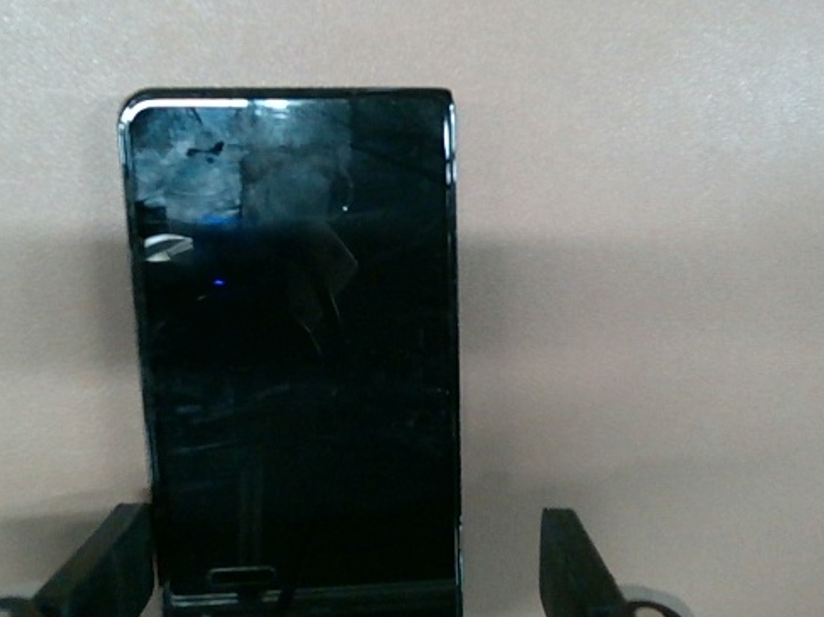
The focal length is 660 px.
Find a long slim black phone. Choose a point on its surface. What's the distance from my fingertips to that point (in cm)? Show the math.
Where the fingertips would meet: at (348, 521), depth ~ 16.4 cm
Long slim black phone: at (295, 351), depth ~ 13.6 cm
Forward = object depth - fingertip depth = 13.6 - 16.4 = -2.8 cm
Right of the fingertips ~ -0.9 cm
Down from the fingertips ~ -4.6 cm
Straight-line distance = sqrt(forward**2 + right**2 + down**2) = sqrt((-2.8)**2 + (-0.9)**2 + (-4.6)**2) = 5.5 cm
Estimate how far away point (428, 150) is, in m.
0.133
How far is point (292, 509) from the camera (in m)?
0.141
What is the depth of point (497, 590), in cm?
17.9
